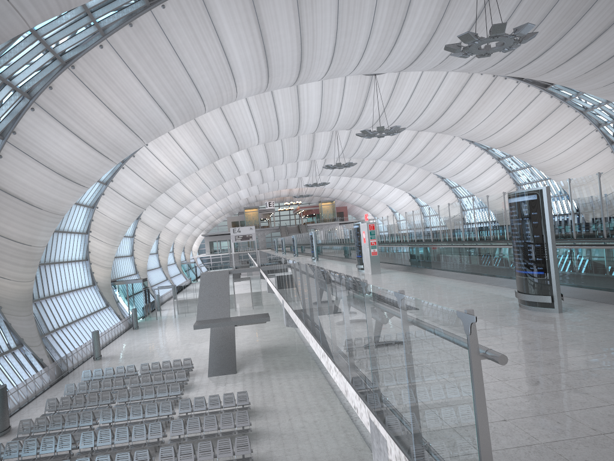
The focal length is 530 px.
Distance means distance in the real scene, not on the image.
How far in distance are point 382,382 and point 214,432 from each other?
1634cm

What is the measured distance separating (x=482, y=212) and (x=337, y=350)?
11334 millimetres

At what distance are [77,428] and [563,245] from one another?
17619mm

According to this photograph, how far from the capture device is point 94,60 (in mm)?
24257

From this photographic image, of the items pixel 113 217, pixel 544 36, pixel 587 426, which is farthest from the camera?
pixel 113 217

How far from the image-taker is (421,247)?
16.9 m

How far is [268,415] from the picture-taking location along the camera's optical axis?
19.9 m

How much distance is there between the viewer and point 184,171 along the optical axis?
158 ft

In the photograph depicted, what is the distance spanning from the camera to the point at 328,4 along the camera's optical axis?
26.3 m

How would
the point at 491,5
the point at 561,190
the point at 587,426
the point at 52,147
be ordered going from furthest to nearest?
the point at 491,5 > the point at 52,147 > the point at 561,190 > the point at 587,426

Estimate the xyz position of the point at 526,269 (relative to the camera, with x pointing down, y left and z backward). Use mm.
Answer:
(604, -3422, -8302)

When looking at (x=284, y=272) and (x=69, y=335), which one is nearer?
(x=284, y=272)

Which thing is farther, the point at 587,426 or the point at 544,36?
the point at 544,36

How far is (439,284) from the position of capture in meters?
13.2

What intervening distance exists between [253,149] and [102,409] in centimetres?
4609

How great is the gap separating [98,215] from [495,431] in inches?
1767

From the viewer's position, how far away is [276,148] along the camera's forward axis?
6390 cm

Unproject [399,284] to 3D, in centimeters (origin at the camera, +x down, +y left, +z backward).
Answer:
(144, -249, -1428)

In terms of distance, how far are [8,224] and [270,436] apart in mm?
18383

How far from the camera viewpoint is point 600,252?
8469 mm

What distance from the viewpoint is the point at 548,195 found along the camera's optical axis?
7.86 m

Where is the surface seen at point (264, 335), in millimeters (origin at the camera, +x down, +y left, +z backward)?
(7348, 2994, -37131)

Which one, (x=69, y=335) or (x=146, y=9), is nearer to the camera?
(x=146, y=9)
